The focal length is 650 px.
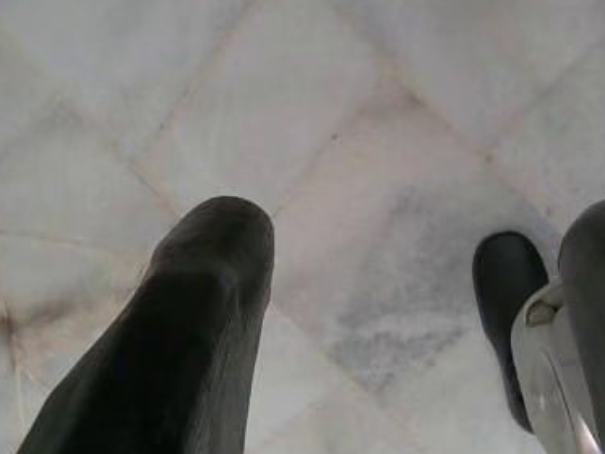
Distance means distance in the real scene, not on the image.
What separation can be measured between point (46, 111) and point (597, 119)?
538 millimetres

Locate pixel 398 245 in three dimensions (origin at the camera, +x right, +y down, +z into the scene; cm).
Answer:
(9.3, 1.8, 61.9)

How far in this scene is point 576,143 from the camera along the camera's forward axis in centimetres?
58.5

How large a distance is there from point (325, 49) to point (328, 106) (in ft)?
0.178

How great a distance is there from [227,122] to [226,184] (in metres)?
0.060

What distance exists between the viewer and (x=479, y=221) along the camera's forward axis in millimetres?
604

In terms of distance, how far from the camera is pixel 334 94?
624 mm

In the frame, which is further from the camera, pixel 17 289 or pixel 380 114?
pixel 17 289

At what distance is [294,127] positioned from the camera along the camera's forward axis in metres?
0.633

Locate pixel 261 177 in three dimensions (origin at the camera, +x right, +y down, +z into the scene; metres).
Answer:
(-0.037, -0.048, 0.641)

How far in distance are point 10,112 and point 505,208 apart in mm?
500

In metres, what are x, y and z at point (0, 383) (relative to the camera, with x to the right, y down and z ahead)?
(-0.306, 0.160, 0.704)

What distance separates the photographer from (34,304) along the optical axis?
0.693 meters

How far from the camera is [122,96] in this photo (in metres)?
0.663

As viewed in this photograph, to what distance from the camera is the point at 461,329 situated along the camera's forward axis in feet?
2.005

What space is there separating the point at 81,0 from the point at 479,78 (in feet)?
1.305

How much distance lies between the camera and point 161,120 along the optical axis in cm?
65.7

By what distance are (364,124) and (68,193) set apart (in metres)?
0.304

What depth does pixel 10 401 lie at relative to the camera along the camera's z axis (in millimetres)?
704

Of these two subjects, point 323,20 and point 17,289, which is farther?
point 17,289
